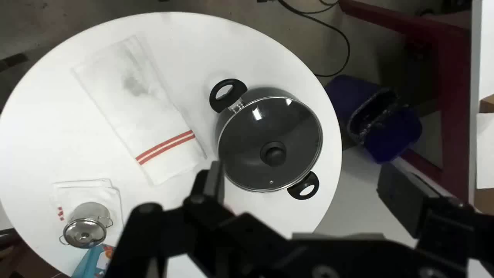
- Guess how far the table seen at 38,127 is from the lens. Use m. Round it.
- Depth: 0.62 metres.
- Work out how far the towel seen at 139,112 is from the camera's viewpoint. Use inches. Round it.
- The depth is 25 inches.
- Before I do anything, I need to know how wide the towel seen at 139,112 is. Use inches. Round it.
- About 6 inches.
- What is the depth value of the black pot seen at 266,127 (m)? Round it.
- The camera is 0.60 metres from the black pot seen at 266,127.
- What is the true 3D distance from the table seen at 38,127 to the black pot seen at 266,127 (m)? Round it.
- I get 0.50 metres.
